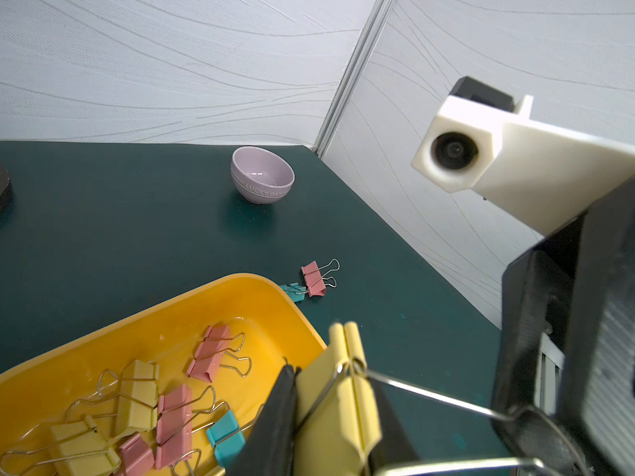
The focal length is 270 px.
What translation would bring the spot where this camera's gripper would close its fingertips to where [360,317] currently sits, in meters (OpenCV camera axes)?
(0.064, 0.067, 0.321)

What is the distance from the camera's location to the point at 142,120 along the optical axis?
18.35 inches

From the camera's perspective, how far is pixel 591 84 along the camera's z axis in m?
0.424

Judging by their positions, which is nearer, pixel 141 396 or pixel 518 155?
pixel 518 155

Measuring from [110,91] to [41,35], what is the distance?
0.085 metres

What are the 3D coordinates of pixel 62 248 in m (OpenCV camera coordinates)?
(-0.278, 0.010, 0.305)

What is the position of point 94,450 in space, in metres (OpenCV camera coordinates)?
(-0.157, 0.140, 0.200)

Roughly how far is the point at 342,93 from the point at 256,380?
678 millimetres

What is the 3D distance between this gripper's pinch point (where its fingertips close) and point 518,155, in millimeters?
106

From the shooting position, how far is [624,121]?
0.409 meters

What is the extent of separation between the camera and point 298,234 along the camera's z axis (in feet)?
1.609

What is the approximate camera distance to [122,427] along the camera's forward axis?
8.56 inches

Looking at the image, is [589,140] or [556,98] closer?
[589,140]

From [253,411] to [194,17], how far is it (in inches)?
20.38

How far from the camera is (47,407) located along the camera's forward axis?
0.211 metres

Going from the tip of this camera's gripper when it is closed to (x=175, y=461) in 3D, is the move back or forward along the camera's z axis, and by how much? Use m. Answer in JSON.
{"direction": "forward", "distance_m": 0.121}

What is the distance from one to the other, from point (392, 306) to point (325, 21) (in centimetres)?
56.6

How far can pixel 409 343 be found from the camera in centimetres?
42.3

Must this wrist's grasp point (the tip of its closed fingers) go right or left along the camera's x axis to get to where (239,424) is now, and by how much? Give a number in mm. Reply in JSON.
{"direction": "left", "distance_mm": 78}

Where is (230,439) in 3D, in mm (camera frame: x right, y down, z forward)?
(-74, 161, 237)

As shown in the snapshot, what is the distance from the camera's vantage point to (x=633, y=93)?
15.61 inches

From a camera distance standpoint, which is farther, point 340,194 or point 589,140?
point 340,194

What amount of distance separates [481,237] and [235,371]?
0.554 metres

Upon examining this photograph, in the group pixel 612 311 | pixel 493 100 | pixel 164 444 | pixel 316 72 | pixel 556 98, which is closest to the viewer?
pixel 612 311

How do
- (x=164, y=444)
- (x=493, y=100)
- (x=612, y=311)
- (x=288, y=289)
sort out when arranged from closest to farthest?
(x=612, y=311), (x=493, y=100), (x=164, y=444), (x=288, y=289)

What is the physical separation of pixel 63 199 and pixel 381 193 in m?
0.623

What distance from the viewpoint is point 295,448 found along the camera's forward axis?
74 millimetres
